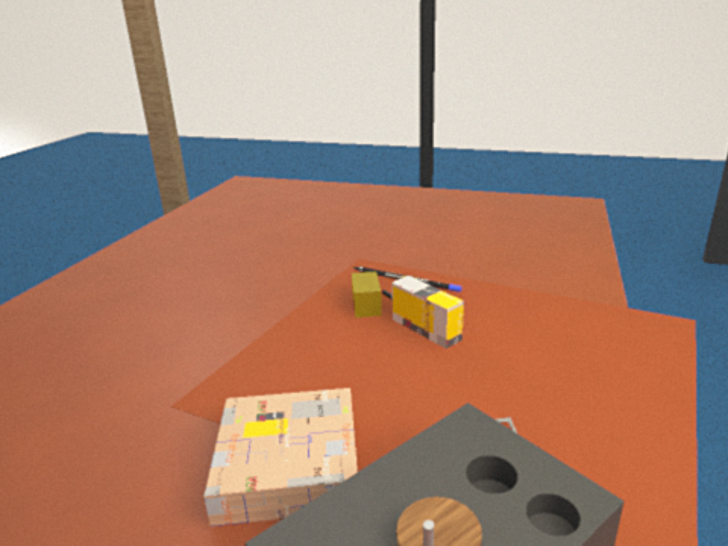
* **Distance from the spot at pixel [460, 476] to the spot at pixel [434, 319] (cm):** 23.0 cm
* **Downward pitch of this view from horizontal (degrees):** 25 deg
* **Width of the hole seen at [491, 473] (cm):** 3.2 cm
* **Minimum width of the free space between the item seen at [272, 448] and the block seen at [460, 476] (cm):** 0.9 cm
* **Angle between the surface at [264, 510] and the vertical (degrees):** 0 deg
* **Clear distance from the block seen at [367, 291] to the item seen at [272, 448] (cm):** 16.5 cm
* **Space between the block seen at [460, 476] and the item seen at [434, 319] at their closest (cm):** 14.3 cm
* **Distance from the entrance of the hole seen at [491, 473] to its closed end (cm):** 2.1 cm
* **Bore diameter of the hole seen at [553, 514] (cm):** 3.1 cm
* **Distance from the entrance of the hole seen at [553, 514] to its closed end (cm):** 1.6 cm
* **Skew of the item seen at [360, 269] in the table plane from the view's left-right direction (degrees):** 29 deg
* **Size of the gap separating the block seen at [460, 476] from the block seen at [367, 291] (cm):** 22.3 cm
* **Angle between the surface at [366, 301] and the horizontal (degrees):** 89 deg
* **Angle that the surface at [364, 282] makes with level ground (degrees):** 0 deg
